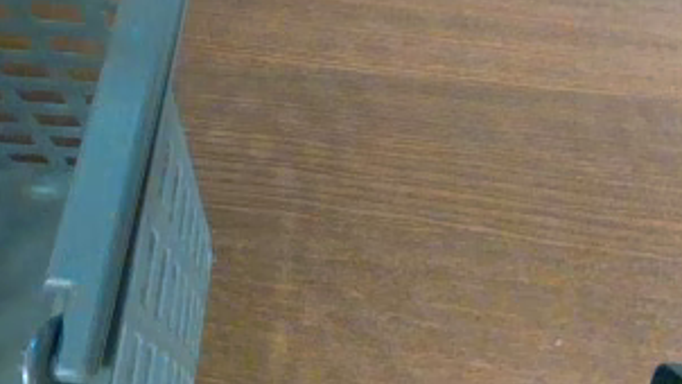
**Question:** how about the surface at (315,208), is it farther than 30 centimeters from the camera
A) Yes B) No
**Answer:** A

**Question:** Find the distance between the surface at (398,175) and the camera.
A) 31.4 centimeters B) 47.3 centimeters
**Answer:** B

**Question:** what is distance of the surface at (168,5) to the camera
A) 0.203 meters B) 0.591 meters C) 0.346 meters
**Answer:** A

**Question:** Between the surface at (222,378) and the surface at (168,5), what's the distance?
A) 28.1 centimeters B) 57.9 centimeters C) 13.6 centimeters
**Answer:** A

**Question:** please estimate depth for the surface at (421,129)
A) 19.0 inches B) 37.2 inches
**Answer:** A

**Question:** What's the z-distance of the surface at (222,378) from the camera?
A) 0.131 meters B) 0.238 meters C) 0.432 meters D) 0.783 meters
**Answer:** C

